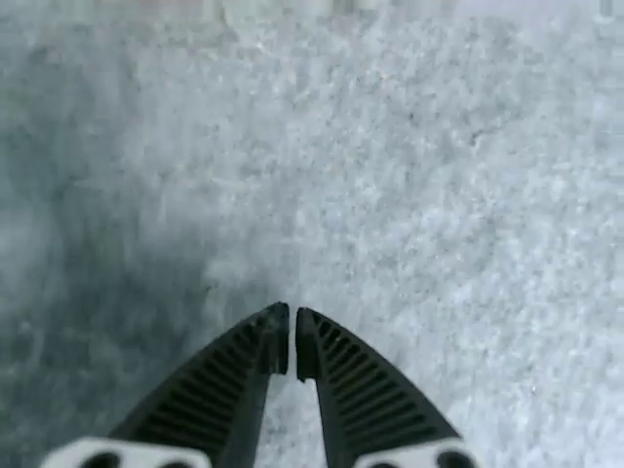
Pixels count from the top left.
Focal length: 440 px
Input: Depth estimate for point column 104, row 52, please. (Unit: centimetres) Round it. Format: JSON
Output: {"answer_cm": 14}
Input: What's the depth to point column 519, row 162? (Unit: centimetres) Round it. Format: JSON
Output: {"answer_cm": 15}
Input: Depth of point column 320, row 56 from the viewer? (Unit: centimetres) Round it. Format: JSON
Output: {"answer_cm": 15}
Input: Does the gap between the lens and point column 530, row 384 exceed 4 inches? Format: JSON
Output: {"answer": true}
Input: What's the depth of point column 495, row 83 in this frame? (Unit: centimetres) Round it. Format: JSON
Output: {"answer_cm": 15}
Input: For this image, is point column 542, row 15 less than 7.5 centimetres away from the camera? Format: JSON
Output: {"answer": false}
